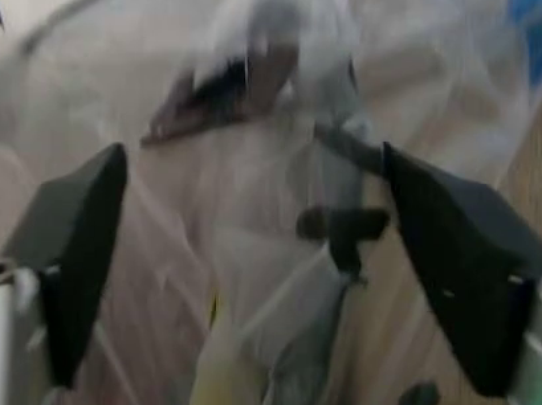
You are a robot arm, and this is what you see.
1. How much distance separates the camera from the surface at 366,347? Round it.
0.37 m.
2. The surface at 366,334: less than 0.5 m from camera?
Yes.
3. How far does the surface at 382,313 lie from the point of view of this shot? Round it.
0.37 m.
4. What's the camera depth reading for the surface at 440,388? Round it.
0.34 m.
